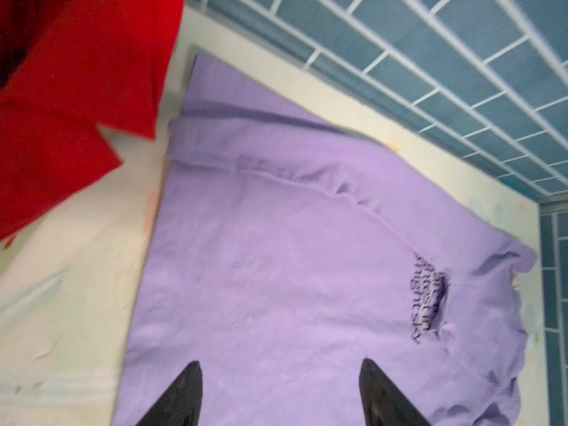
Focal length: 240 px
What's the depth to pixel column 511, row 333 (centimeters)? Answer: ~44.0 centimeters.
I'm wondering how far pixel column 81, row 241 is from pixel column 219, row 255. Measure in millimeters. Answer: ~95 millimeters.
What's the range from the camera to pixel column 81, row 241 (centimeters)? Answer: ~16.1 centimeters.
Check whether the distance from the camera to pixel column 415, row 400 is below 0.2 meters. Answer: No.
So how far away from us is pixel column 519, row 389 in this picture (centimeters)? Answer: ~44.0 centimeters.
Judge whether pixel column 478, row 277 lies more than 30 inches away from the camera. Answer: No.
